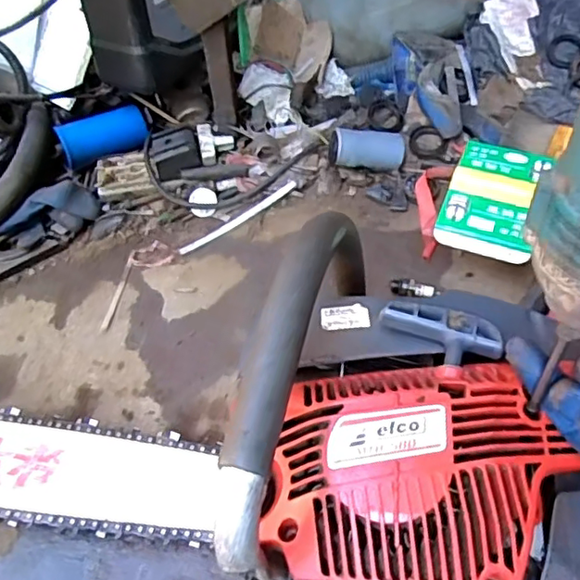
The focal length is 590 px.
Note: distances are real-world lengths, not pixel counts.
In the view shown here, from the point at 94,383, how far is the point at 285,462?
26.6 cm

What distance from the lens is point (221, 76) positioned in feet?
1.929

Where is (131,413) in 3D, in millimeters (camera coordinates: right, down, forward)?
(-137, 107, 510)

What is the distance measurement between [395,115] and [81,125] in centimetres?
34.8

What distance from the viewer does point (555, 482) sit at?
1.063ft

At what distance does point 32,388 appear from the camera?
522 mm

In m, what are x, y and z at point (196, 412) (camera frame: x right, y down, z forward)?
(-0.080, 0.105, 0.507)

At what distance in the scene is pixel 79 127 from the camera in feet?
2.042

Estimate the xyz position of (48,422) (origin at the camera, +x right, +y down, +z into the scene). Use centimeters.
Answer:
(-19.5, 10.8, 47.7)

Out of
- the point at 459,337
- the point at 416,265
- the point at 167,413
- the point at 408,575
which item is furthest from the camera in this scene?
the point at 416,265

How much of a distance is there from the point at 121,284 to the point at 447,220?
321 millimetres

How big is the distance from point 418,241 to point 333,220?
24.8cm

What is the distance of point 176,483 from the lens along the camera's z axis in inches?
17.59

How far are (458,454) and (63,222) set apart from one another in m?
0.467

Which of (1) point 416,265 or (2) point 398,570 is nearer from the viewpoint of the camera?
(2) point 398,570

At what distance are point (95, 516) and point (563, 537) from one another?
0.316m

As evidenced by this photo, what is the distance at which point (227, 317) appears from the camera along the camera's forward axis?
563 millimetres

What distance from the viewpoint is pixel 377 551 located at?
292 mm

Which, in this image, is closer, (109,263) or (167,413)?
(167,413)

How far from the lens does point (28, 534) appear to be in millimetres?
453

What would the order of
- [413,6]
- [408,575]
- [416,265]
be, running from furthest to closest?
1. [413,6]
2. [416,265]
3. [408,575]

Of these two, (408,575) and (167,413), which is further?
(167,413)

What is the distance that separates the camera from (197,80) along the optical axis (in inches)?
26.16
